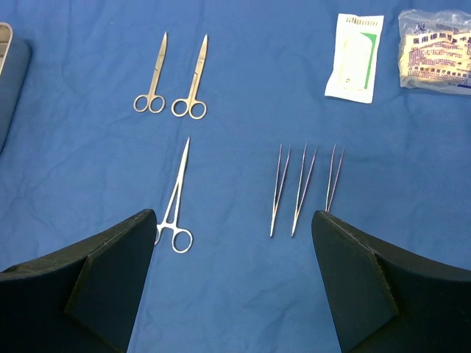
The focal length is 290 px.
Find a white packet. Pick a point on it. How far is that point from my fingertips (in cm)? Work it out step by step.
Where the fingertips would meet: at (228, 212), depth ~ 14.9 cm
White packet: at (350, 82), depth ~ 38.0 cm
Ahead = object depth - fingertip depth = 38.0 - 14.9 = 23.1 cm
Right of the fingertips ~ 15.7 cm
Down from the fingertips ~ -14.1 cm
Distance = sqrt(ahead**2 + right**2 + down**2) = sqrt(23.1**2 + 15.7**2 + (-14.1)**2) = 31.3 cm
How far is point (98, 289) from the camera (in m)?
0.088
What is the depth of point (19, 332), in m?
0.060
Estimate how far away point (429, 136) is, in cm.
34.7
